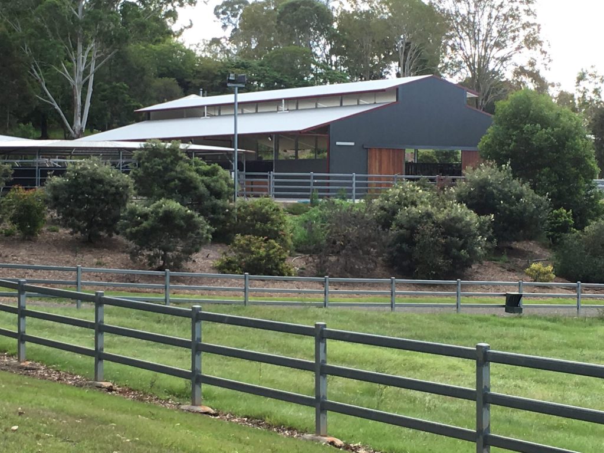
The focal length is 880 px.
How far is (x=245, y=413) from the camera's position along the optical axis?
10.1 meters

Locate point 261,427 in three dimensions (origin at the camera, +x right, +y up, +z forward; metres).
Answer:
(-0.44, -2.17, 9.53)

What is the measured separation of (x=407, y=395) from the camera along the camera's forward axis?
483 inches

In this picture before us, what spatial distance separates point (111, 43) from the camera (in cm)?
6109

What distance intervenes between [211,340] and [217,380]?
22.3 feet

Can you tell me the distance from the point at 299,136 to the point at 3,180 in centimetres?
2268

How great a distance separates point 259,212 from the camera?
101ft

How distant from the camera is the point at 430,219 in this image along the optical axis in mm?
32312

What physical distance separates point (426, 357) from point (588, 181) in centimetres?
2972

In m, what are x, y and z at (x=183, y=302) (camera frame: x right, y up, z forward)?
(-2.92, -1.89, 21.84)

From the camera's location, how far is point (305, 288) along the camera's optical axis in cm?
2675

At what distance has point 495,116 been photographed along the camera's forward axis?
153ft

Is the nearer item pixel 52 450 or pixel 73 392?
pixel 52 450

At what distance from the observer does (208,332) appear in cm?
1734

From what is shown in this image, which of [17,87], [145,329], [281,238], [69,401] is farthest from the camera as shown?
[17,87]

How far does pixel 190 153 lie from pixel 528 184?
1528 cm

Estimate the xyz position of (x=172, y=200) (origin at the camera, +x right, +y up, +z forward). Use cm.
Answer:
(-417, 83, 2844)

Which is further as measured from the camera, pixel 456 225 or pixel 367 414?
pixel 456 225

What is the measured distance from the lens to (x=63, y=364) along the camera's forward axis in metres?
12.5

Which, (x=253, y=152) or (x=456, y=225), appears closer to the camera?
(x=456, y=225)

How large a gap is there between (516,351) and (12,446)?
13111 millimetres

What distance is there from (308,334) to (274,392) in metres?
0.84

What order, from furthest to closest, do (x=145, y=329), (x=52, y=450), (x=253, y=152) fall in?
(x=253, y=152)
(x=145, y=329)
(x=52, y=450)
